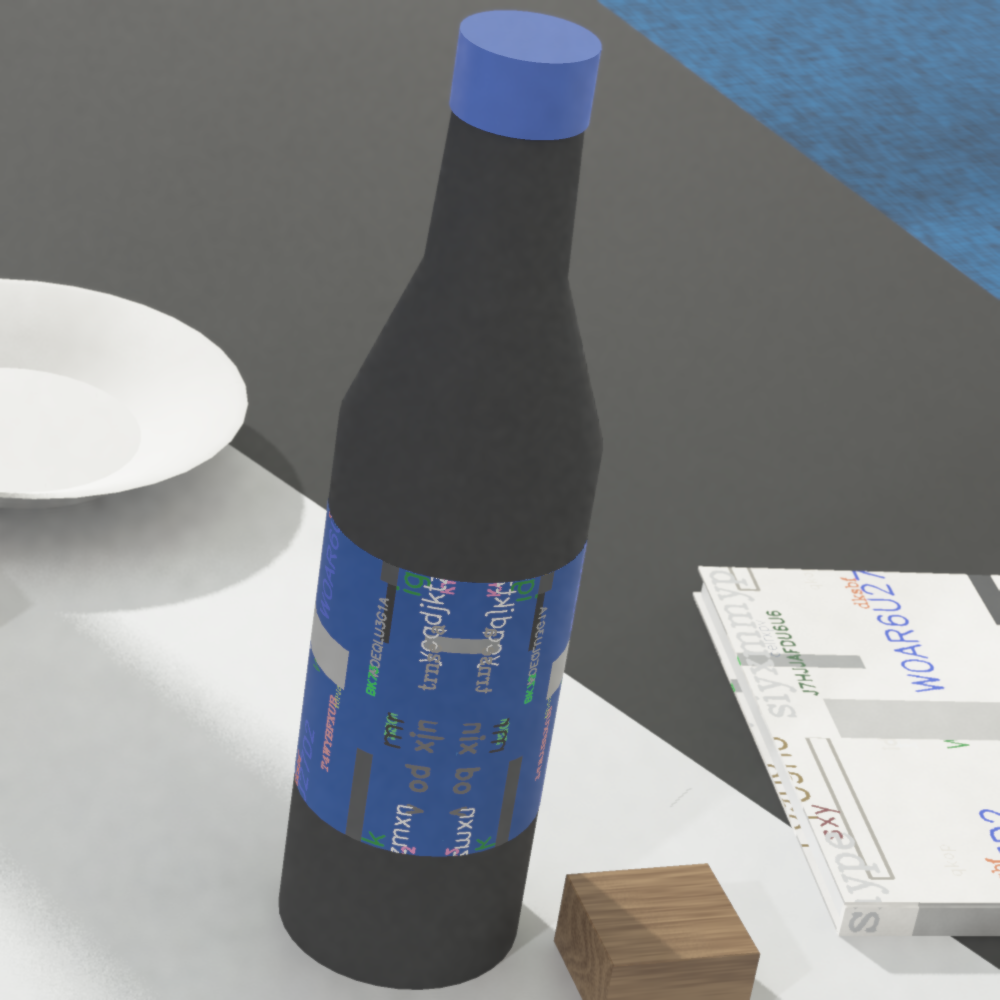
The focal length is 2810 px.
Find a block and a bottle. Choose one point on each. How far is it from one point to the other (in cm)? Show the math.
Block: pixel (654, 936), depth ~ 67.1 cm
Bottle: pixel (453, 545), depth ~ 61.4 cm
Offset across the image ~ 10.5 cm
Depth offset = 67.1 - 61.4 = 5.7 cm
Distance = sqrt(offset across the image**2 + depth offset**2) = sqrt(10.5**2 + 5.7**2) = 11.9 cm
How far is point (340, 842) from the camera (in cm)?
66.0
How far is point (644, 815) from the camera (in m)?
0.751
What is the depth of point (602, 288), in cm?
104.0
